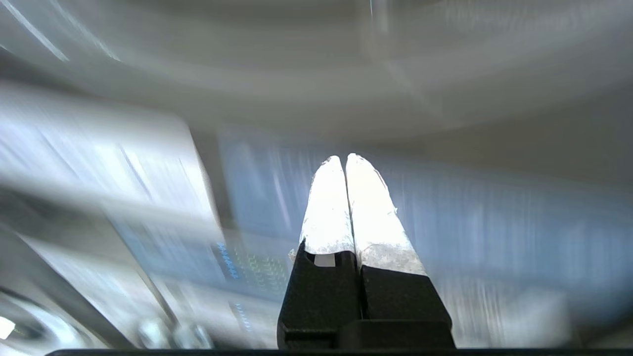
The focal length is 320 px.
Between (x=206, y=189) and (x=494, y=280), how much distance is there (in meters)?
0.223

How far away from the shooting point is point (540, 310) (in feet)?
0.854

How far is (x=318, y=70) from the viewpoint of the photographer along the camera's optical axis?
0.526 feet

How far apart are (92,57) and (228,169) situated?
0.098 metres

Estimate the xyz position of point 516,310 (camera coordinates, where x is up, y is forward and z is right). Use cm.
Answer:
(-11.1, 26.7, 16.5)

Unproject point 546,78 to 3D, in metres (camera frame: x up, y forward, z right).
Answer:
(0.044, 0.143, 0.102)

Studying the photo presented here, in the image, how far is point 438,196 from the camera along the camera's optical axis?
0.642 ft

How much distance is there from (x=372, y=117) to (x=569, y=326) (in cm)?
25.9

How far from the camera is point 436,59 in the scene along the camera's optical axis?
0.482 ft

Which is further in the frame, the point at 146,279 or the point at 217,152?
the point at 146,279

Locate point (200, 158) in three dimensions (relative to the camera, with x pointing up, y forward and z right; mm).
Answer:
(12, 204, -75)

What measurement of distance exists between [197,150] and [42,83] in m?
0.101

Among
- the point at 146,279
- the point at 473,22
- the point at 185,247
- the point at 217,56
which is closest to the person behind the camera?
the point at 473,22

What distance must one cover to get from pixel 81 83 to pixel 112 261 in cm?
22.8

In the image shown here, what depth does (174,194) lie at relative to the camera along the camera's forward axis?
0.228 meters

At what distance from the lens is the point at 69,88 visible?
0.193 metres

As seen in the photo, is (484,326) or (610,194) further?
(484,326)

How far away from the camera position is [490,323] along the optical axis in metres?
0.287

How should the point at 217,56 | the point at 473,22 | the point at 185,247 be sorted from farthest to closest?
the point at 185,247, the point at 217,56, the point at 473,22

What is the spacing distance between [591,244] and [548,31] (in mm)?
149

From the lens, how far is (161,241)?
280 millimetres

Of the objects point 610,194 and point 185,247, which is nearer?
point 610,194

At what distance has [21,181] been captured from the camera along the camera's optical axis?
26.8 cm
